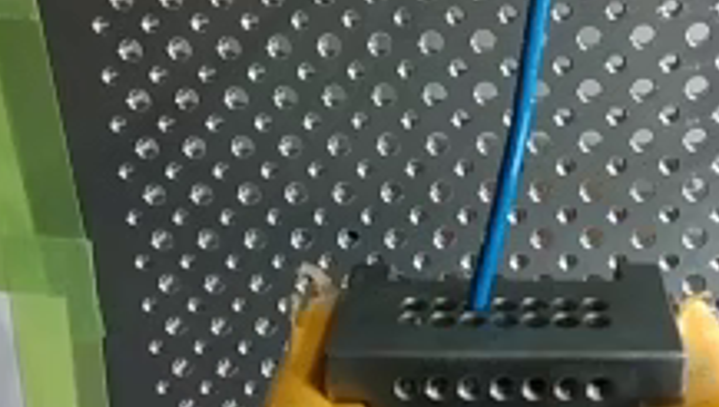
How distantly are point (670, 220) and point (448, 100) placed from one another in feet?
0.33

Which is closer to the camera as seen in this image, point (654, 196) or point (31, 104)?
point (654, 196)

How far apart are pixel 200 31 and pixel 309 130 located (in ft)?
0.18

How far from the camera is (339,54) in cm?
38.8

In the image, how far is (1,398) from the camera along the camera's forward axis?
48.2 cm

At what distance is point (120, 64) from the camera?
1.348ft

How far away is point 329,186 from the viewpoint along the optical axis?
40.7cm

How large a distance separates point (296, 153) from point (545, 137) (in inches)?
3.94

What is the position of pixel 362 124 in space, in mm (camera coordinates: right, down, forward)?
(1, -32, 398)

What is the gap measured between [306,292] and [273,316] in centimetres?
2.2

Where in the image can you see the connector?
[505, 352]

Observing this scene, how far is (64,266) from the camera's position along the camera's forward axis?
1.471 feet

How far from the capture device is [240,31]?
0.39 meters

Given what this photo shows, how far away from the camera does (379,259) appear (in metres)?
0.41

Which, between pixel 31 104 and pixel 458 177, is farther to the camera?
pixel 31 104

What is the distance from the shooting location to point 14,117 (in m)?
0.43

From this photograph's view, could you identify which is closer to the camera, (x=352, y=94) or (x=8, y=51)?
(x=352, y=94)

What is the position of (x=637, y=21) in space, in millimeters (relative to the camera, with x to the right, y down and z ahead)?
(102, -67, 357)
